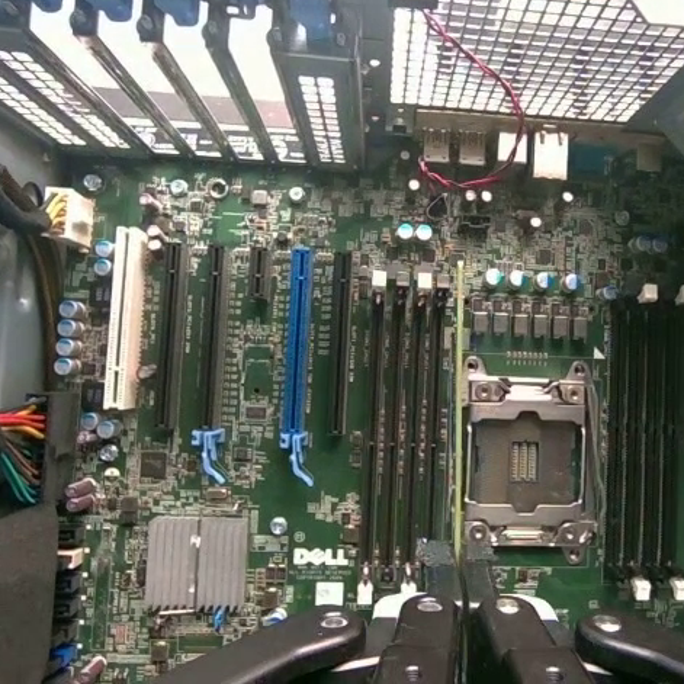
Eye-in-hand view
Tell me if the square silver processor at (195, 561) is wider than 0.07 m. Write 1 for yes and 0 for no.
0
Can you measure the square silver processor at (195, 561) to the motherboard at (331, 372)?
Straight line: 0.111 m.
